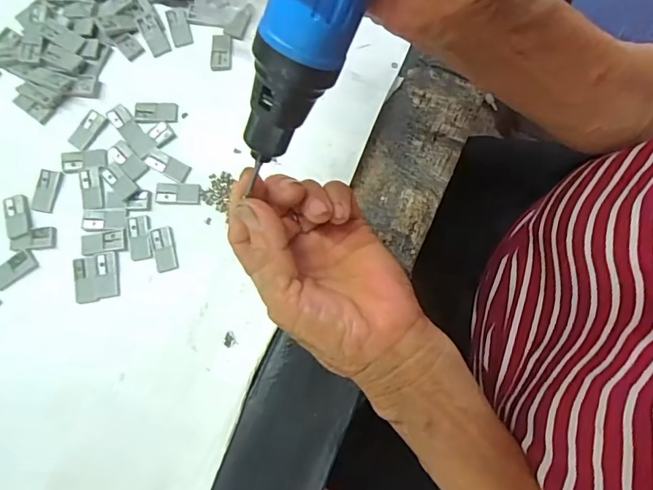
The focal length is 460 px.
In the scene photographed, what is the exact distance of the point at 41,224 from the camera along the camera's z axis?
0.980 feet

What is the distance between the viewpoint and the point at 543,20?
0.621 ft

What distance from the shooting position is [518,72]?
0.691 feet

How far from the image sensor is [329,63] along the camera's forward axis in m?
0.16

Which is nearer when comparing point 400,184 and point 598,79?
point 598,79

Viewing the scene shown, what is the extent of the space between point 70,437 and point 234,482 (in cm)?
10.4

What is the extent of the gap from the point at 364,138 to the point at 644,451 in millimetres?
217

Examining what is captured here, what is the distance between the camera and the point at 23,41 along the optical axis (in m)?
0.32

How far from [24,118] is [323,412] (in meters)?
0.28

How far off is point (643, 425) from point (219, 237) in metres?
0.24

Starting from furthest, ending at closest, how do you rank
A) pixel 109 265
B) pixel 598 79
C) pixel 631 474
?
pixel 109 265, pixel 598 79, pixel 631 474

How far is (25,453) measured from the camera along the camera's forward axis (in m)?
0.27

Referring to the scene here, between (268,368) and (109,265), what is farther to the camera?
(109,265)

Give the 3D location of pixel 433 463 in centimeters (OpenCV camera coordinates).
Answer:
(5.1, 10.3, 21.9)

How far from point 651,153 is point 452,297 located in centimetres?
54.2

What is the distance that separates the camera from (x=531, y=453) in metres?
0.23

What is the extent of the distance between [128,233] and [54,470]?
0.14 meters

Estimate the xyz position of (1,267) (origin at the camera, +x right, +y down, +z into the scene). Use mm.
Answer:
(-205, 14, 293)

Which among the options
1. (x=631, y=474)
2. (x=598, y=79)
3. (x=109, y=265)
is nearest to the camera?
(x=631, y=474)

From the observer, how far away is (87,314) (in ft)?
0.94

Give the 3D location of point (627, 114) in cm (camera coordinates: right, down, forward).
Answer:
(16.2, -7.0, 25.0)

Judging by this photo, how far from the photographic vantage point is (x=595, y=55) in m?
0.22
